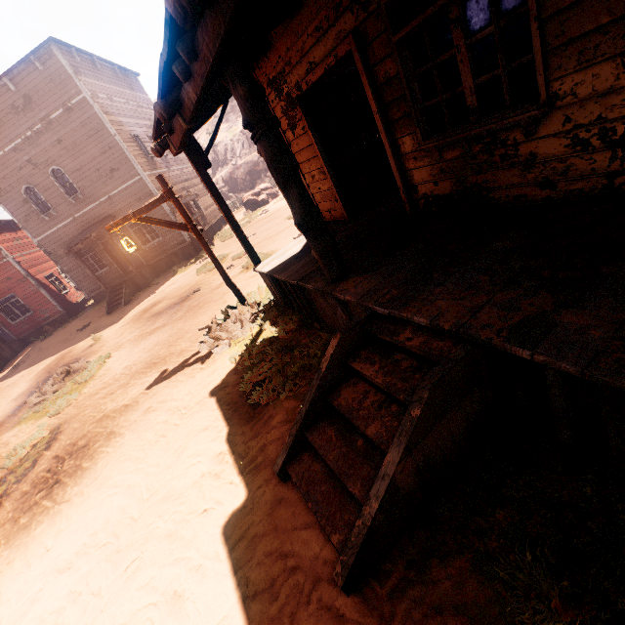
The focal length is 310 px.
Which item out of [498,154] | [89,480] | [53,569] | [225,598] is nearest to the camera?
[225,598]

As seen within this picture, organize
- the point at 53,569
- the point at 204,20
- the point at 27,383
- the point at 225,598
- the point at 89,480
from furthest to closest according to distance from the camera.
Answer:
the point at 27,383, the point at 89,480, the point at 53,569, the point at 225,598, the point at 204,20

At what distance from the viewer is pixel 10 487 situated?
580 cm

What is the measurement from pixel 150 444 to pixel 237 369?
5.58 ft

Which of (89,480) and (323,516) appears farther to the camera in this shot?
(89,480)

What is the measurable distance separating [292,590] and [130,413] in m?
5.00

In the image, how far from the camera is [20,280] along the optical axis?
18781 mm

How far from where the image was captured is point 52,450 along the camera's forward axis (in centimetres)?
631

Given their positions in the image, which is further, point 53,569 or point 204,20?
point 53,569

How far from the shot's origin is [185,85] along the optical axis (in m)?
3.25

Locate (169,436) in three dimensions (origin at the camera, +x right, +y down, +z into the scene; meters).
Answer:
(-2.18, 1.88, 4.75)

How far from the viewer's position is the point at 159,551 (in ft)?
10.4

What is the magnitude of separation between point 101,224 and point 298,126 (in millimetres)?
15473

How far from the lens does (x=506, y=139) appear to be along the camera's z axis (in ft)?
10.2

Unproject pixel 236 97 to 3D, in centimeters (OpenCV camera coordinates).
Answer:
(-73, -209, 303)

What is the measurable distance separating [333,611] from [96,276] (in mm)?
20031

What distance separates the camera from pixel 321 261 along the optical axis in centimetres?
383

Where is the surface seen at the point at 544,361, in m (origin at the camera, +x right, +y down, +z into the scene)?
(1.34, 0.28, 1.80)

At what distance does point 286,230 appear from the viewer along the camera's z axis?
43.3 ft

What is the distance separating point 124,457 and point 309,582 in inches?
151

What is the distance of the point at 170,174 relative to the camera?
19672 millimetres

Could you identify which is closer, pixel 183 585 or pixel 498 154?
pixel 183 585

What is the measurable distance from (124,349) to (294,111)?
8594mm
